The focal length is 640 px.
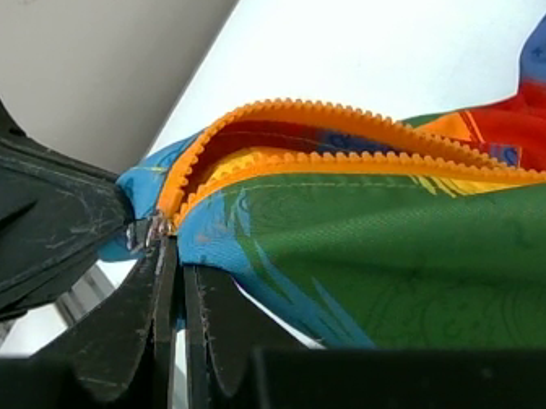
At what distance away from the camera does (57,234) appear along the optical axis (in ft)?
0.63

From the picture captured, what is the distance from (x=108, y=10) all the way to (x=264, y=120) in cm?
62.0

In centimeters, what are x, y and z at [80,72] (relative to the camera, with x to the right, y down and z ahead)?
(-23.1, -16.0, 74.2)

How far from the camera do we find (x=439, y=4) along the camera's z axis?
499mm

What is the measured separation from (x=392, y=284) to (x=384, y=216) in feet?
0.05

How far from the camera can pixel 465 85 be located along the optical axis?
1.478 feet

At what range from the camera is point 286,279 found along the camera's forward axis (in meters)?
0.14

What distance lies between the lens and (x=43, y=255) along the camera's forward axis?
0.642 feet

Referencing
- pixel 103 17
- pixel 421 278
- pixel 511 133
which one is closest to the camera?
pixel 421 278

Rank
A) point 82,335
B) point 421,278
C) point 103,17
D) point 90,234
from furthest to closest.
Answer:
point 103,17, point 90,234, point 421,278, point 82,335

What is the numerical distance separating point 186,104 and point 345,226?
1.893ft

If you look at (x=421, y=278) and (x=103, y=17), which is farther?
(x=103, y=17)

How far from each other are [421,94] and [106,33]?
0.42m

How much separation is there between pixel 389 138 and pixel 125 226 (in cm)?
8.0

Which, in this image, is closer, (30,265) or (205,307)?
(205,307)

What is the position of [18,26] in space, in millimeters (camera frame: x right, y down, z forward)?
(-288, -202, 686)

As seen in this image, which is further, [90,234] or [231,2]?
[231,2]

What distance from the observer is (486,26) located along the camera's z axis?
0.46 m

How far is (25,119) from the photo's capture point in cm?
73.2

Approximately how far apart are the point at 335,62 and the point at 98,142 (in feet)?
1.20

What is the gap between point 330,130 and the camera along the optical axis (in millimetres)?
184

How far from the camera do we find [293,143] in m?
0.18

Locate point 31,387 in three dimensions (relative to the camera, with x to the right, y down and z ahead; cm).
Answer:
(-1.5, 1.1, 3.8)
